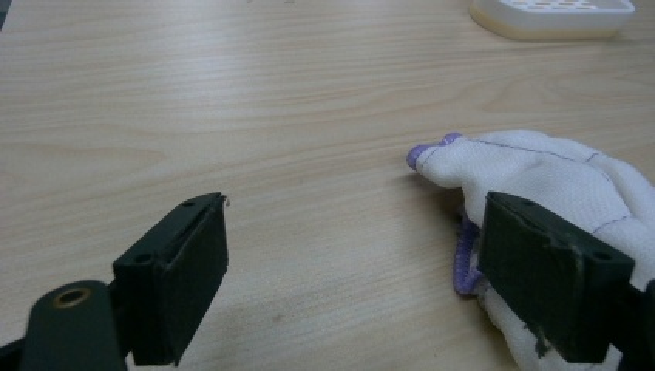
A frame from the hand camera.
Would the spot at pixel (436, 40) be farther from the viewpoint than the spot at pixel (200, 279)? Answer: Yes
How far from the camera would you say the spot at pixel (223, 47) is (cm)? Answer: About 21.9 cm from the camera.
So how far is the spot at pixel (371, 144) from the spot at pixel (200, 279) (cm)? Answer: Somewhere around 12.9 cm.
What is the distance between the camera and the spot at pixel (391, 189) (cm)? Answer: Somewhere near 17.0 cm.
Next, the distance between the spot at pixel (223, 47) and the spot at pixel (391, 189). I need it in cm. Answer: Around 14.5 cm, point to point.
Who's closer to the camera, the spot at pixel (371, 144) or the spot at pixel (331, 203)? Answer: The spot at pixel (331, 203) sits closer.
